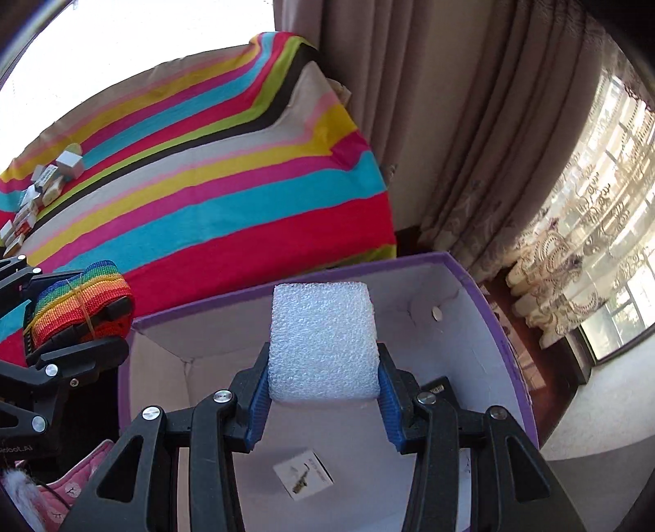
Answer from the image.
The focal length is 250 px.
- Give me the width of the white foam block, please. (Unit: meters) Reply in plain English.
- roughly 0.042 metres
